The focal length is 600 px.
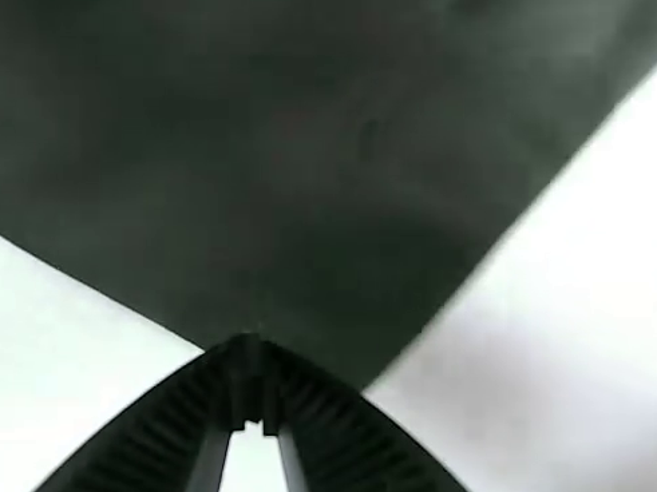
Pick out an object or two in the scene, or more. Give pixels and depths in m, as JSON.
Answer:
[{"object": "black shirt", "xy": [266, 122], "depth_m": 0.150}]

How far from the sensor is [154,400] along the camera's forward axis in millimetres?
105

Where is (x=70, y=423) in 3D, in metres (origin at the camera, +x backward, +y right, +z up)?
(-0.182, -0.080, -0.055)

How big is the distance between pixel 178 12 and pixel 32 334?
9.9cm

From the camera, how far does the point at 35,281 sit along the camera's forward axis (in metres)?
0.163

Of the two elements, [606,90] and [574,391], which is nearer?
[606,90]

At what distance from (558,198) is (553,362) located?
5.2cm

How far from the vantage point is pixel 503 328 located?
0.177 metres

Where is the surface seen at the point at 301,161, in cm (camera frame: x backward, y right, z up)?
(-15.4, -0.7, 2.2)

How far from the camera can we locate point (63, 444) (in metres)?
0.185

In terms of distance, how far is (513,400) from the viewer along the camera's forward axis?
0.615ft

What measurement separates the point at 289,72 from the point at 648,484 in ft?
0.572

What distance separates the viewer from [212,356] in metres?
0.121

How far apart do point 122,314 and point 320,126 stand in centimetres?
7.7

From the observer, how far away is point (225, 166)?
15.4 centimetres

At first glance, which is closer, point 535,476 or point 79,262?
point 79,262

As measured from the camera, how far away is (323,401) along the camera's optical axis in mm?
108
